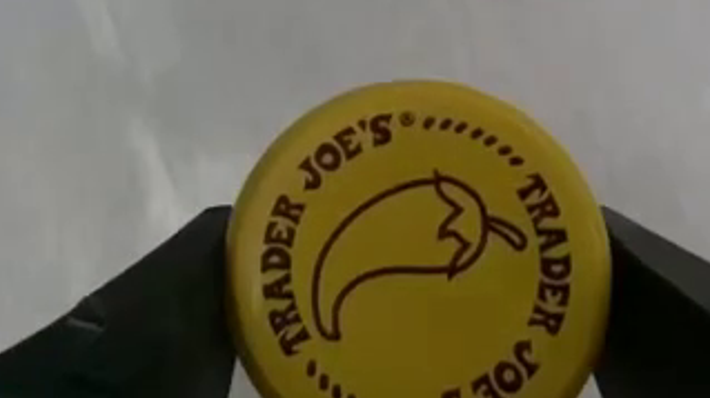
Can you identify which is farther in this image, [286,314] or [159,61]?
[159,61]

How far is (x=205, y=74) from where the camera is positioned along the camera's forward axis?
236 millimetres

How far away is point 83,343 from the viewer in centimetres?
6.6

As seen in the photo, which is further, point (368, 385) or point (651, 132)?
point (651, 132)

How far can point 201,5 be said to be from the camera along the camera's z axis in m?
0.24

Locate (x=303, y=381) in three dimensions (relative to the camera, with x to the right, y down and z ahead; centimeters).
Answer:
(-0.6, 2.1, 8.6)

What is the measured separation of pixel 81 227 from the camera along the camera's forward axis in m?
0.23

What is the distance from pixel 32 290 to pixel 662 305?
0.20 meters

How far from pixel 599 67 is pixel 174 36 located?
140 mm

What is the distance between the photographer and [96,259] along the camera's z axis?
0.23 m

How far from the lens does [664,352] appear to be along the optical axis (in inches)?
3.23

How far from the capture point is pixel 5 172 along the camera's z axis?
0.23m

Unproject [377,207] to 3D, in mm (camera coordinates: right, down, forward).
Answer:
(3, 1, 90)

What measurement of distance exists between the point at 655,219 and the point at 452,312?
157mm

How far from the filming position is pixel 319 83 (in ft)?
0.77

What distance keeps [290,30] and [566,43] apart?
0.297 ft
